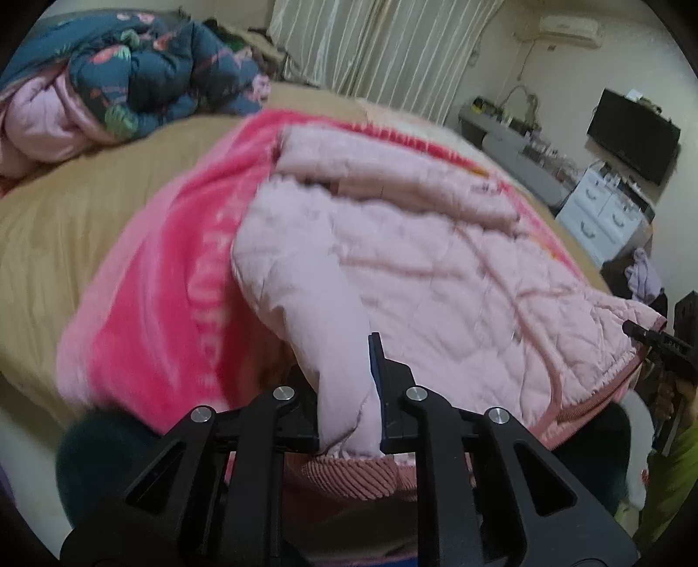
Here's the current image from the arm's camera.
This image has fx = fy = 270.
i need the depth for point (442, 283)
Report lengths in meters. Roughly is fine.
0.26 m.
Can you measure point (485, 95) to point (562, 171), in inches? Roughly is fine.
65 in.
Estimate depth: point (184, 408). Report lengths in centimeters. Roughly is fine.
14 cm.
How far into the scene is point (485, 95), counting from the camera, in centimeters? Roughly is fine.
233 cm.
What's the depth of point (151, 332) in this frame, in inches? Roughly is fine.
6 in.
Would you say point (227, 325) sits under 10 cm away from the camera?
Nope.
